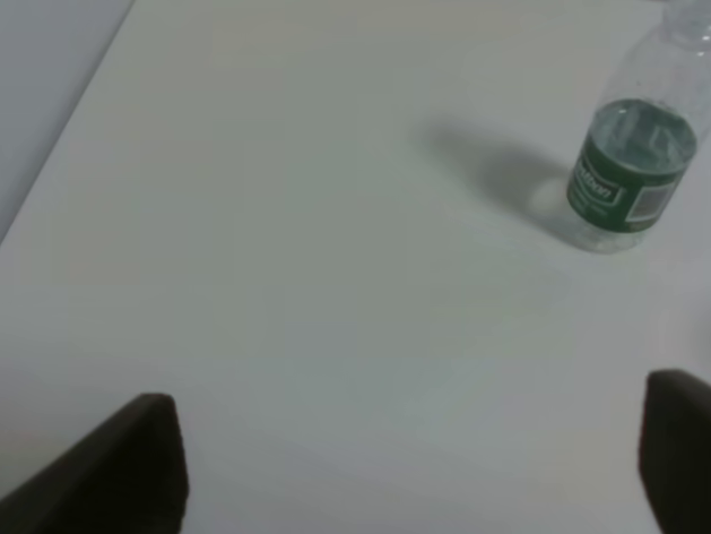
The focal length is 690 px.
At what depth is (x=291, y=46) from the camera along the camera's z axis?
55.0cm

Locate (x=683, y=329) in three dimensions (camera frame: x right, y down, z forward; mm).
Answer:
(189, 36, 400)

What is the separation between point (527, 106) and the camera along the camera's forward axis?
20.32 inches

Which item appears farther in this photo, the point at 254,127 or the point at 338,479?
the point at 254,127

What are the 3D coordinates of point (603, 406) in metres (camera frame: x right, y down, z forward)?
(0.132, 0.075, 0.370)

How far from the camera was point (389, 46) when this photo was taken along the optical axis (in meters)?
0.552

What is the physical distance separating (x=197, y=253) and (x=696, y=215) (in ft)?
1.071

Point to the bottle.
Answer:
(629, 166)

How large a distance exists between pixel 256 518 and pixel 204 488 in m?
0.031

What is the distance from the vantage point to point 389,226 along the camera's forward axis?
446 mm

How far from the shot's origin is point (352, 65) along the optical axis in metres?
0.538

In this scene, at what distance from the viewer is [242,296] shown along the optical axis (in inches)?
16.37

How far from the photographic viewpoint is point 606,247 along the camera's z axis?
432 mm

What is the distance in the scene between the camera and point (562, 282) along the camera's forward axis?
0.420m

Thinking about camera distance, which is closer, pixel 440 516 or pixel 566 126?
pixel 440 516

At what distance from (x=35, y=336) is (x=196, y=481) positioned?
0.134 metres

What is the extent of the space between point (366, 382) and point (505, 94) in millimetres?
264

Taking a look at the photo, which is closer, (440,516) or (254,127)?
(440,516)
